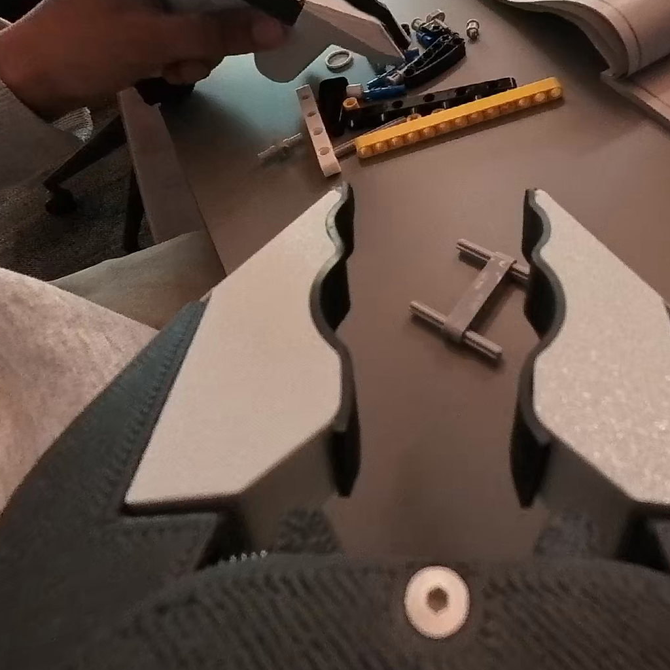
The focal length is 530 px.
camera range to the surface at (330,78) = 27.1 cm
farther target (the surface at (540,128), the surface at (156,342)) = the surface at (540,128)
the surface at (425,400) depth value = 18.3 cm
